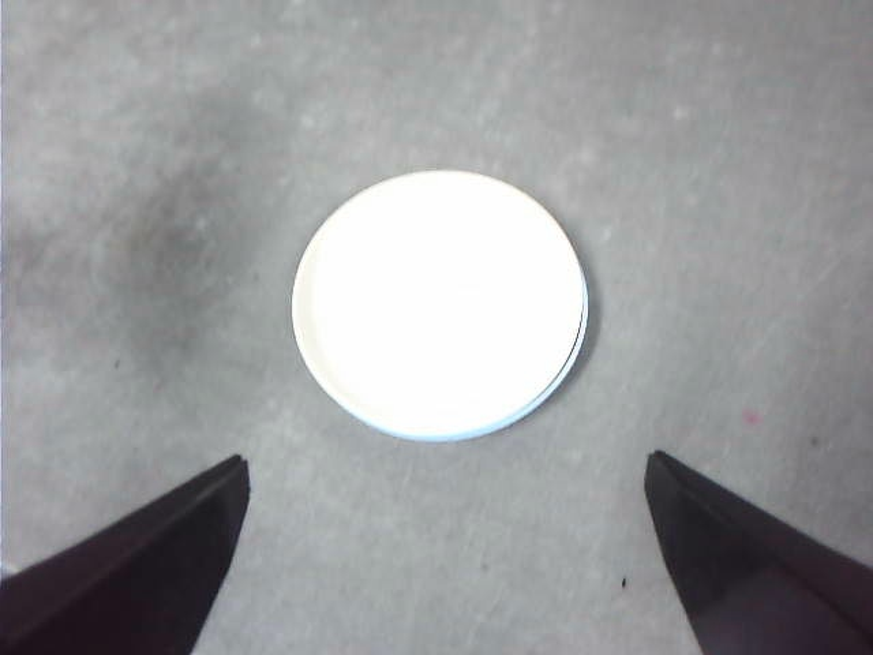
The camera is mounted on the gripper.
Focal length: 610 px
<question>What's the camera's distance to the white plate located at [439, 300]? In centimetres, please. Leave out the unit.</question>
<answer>46</answer>
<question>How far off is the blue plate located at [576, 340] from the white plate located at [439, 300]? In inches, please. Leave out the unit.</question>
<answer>4</answer>
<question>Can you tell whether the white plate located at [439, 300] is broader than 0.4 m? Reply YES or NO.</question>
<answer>NO</answer>
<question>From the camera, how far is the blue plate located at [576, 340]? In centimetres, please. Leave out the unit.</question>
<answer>41</answer>
